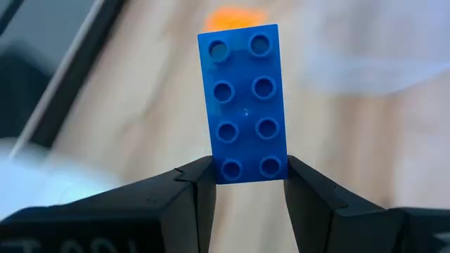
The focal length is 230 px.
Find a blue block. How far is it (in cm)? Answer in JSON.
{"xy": [240, 51], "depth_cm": 9.4}
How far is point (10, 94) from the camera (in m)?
0.30
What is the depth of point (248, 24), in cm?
30.9
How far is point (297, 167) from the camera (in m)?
0.09
